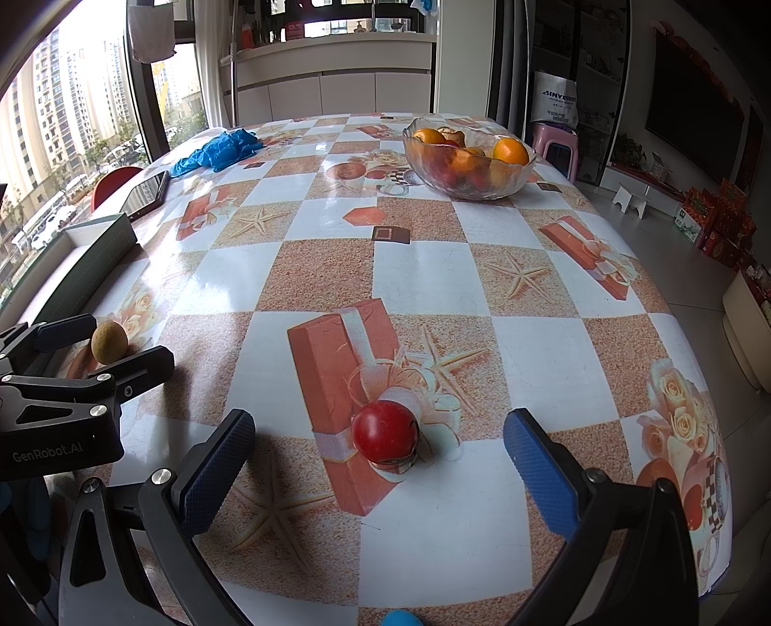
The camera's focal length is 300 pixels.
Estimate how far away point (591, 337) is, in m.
0.140
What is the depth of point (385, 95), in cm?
118.9
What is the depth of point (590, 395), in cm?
11.8
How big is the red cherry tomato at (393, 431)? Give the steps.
Real size ≈ 2.3 cm
Edge pixels: (351, 431), (418, 431)
Size in pixels = 418 − 351 = 67 px
